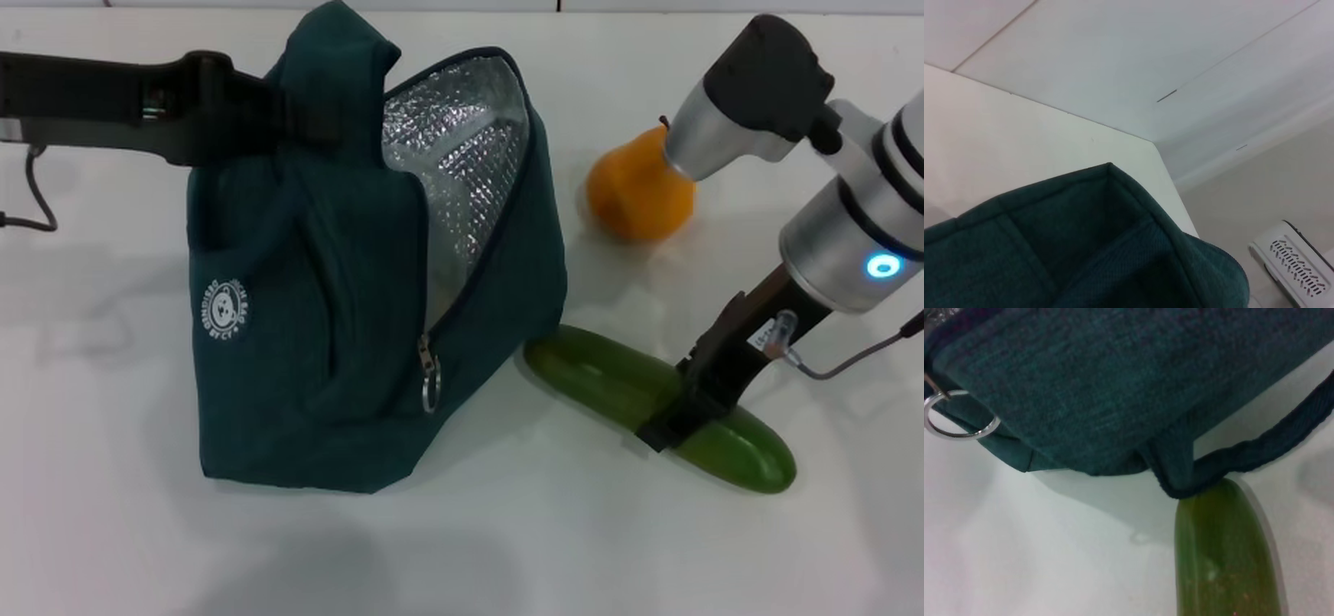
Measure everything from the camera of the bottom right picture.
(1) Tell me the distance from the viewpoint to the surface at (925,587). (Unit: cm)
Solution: It's about 22.2 centimeters away.
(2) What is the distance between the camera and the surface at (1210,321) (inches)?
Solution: Looks like 3.8 inches.
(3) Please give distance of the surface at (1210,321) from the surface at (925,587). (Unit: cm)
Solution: Roughly 21.4 centimeters.
